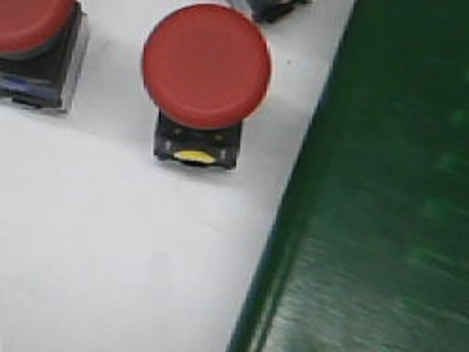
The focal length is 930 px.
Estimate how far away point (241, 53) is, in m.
0.272
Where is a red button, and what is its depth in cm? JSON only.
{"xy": [207, 65], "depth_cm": 27.0}
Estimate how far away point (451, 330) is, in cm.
26.5
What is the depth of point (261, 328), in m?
0.260
